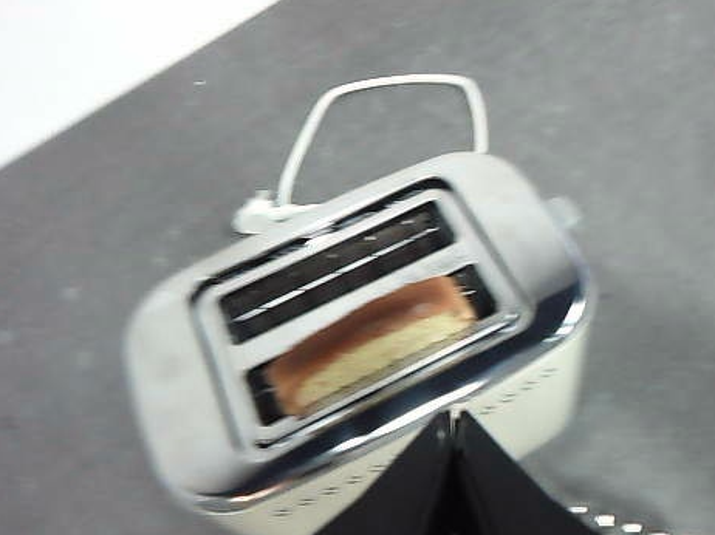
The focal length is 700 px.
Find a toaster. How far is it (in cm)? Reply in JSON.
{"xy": [271, 472], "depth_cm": 34.3}
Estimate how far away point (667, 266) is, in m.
0.59
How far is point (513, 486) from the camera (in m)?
0.10
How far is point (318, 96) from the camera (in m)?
0.73
